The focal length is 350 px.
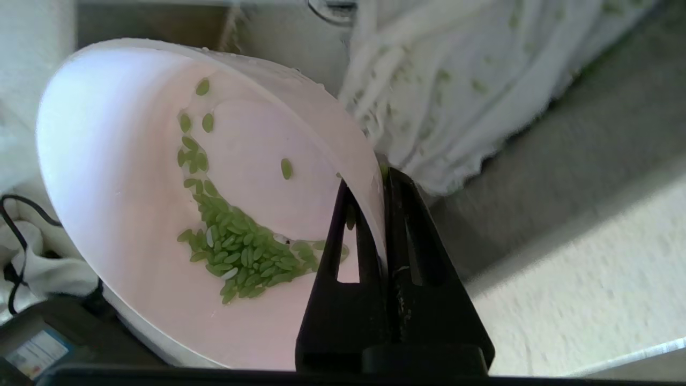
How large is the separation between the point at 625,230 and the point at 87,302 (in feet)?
2.060

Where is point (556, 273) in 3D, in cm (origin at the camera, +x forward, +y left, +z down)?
(22.0, -13.6, 5.1)

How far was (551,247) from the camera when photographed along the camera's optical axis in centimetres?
21.8

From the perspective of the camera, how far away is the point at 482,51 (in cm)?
34.9

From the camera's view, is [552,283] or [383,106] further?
[383,106]

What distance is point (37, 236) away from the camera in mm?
495

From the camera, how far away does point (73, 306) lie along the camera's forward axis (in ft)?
1.582

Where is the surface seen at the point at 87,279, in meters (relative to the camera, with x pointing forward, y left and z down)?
(0.501, 0.379, 0.125)

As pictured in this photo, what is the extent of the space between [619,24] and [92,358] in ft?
2.274

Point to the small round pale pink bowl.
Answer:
(133, 176)

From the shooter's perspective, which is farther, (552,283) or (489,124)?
(489,124)

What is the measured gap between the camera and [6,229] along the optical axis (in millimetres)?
494

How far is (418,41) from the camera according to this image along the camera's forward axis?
1.209ft

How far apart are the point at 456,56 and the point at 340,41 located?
14.0 centimetres

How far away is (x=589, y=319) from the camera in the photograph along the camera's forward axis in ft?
0.745

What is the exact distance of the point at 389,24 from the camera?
36.9cm

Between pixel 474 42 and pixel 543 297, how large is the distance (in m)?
0.253
